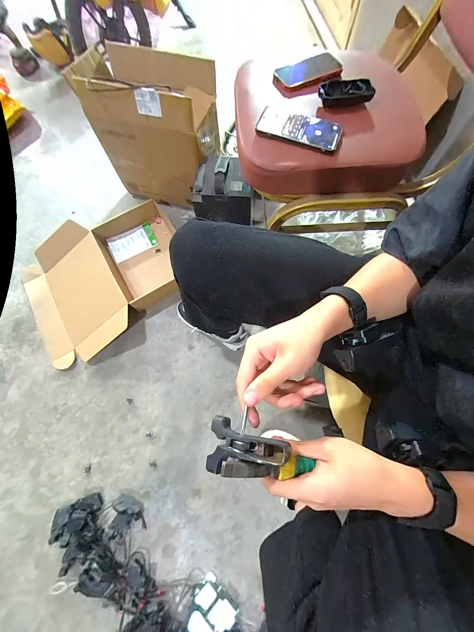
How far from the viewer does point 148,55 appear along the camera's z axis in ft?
2.366

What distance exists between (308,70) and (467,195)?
0.566 m

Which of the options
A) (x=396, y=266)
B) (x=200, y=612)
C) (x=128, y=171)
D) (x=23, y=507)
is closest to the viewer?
(x=396, y=266)

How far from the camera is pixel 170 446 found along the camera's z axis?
2.443ft

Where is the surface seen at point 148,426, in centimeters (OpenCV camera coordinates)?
(-27.5, 34.4, 76.5)

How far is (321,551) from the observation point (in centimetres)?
33.5

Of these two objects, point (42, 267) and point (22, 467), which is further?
point (42, 267)

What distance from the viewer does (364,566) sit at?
0.989 feet

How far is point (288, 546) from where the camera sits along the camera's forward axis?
1.254ft

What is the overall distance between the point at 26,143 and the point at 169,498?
5.672 ft

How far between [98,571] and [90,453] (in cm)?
27.8

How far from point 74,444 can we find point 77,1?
1723 millimetres

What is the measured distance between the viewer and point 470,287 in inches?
9.50

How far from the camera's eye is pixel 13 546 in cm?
67.7

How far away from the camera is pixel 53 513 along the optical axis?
0.698 metres

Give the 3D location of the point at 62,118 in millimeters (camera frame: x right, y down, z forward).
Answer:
(-930, -1053, 1308)

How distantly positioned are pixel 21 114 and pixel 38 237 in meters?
0.750

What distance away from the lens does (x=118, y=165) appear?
916mm

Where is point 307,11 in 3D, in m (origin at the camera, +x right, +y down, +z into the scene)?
(0.509, -2.189, 1.762)

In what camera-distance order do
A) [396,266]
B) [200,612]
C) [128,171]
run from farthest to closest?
[128,171] → [200,612] → [396,266]

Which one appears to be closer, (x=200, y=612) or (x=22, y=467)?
(x=200, y=612)

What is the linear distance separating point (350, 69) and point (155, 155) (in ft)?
1.981
